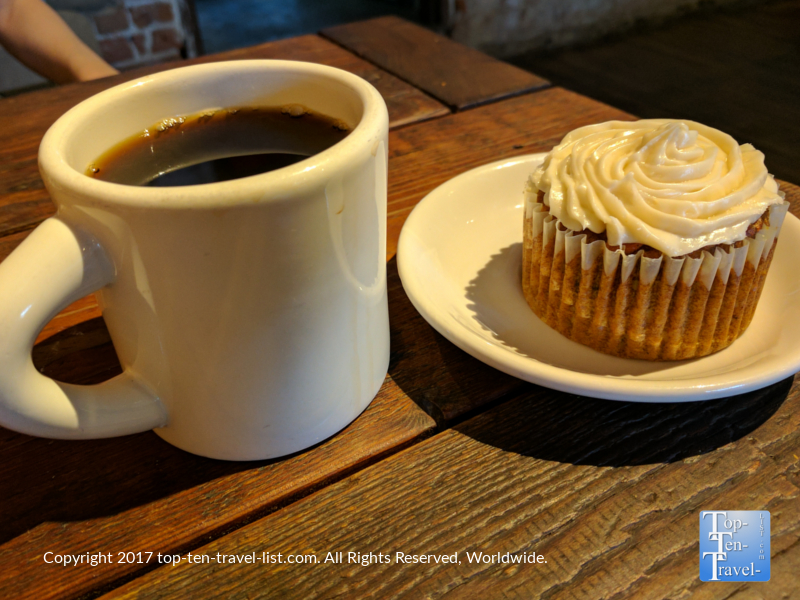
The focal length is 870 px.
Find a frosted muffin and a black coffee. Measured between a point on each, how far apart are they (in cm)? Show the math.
Frosted muffin: at (650, 237), depth ≈ 24.5 cm
Black coffee: at (218, 145), depth ≈ 23.2 cm
Gap in the image plane ≈ 12.1 cm
Depth gap = 24.5 - 23.2 = 1.3 cm
Distance = sqrt(gap in the image plane^2 + depth gap^2) = sqrt(12.1^2 + 1.3^2) = 12.2 cm
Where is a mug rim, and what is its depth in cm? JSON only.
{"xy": [221, 188], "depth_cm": 17.8}
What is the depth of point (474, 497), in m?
0.208
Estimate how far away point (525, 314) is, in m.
0.273
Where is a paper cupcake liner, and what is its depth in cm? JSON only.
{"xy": [642, 290], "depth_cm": 25.7}
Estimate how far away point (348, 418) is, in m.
0.224
